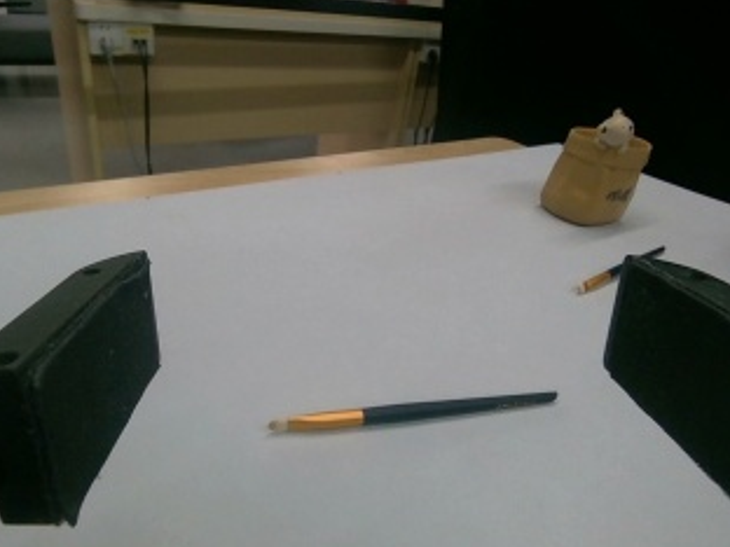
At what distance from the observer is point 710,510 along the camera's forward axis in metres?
0.232

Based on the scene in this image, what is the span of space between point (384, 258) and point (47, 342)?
0.331m

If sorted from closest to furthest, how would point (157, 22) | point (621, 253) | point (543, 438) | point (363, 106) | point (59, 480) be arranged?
1. point (59, 480)
2. point (543, 438)
3. point (621, 253)
4. point (157, 22)
5. point (363, 106)

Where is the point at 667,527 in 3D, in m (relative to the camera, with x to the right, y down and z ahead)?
(0.126, 0.106, 0.221)

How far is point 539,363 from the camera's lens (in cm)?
30.4

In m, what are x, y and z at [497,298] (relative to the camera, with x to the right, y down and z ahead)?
(0.091, 0.017, 0.361)

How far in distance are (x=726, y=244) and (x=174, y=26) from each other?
1.454 m

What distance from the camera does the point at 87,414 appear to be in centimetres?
7.1

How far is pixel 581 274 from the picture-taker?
0.410 metres

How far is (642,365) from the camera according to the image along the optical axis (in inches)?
3.79

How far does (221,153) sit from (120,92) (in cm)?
91.6

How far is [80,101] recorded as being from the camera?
1429mm

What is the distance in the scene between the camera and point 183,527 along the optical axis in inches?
7.26

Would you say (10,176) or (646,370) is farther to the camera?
(10,176)

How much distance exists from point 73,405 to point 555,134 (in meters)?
1.310

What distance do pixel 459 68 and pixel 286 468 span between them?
5.113 feet

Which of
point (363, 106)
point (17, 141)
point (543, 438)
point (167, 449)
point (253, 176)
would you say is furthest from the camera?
point (17, 141)

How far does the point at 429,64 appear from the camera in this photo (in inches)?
77.97

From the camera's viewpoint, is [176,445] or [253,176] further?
[253,176]

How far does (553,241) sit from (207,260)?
0.974 feet

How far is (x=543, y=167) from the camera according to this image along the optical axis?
0.643 m

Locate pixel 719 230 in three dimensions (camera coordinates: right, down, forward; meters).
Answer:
(0.358, -0.044, 0.537)

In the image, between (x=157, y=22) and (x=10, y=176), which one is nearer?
(x=157, y=22)
